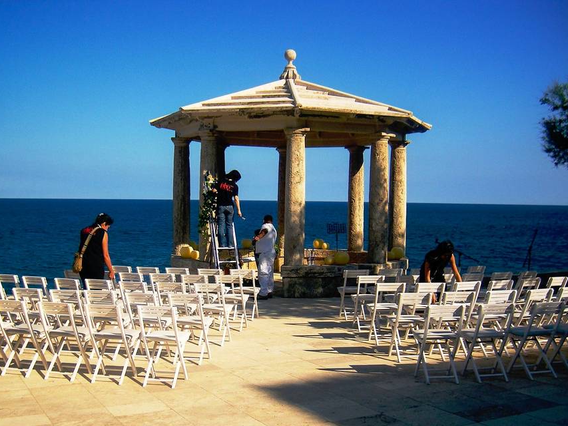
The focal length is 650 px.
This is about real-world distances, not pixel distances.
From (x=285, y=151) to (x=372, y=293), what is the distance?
27.0 feet

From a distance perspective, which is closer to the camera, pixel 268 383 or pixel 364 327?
pixel 268 383

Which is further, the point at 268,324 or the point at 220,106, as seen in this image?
the point at 220,106

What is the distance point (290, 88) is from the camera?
14967 millimetres

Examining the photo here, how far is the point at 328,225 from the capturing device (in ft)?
64.6

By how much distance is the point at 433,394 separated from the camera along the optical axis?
6.60 meters

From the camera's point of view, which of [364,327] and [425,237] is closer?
[364,327]

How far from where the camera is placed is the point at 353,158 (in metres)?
18.5

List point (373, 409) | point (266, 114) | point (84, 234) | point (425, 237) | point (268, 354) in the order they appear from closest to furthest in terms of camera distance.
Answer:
1. point (373, 409)
2. point (268, 354)
3. point (84, 234)
4. point (266, 114)
5. point (425, 237)

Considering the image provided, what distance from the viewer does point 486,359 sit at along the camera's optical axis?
326 inches

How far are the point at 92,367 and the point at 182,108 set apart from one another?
7950mm

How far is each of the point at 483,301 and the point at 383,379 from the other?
204 cm

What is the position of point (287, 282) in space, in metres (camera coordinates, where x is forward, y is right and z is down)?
(14.09, 0.07, 1.51)

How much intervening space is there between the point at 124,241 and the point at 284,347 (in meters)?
60.0

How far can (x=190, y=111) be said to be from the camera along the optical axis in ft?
46.7

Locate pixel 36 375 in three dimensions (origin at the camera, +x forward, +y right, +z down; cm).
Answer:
(713, -274, 179)

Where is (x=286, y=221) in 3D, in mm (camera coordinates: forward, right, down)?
(14090, 57, 180)

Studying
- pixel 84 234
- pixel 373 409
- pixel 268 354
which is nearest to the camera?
pixel 373 409

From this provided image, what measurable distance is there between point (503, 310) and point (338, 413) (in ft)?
8.99

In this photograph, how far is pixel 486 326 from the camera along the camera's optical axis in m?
10.5

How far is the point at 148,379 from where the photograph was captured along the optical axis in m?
6.91

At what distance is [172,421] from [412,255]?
5007cm

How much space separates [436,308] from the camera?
7.41 meters
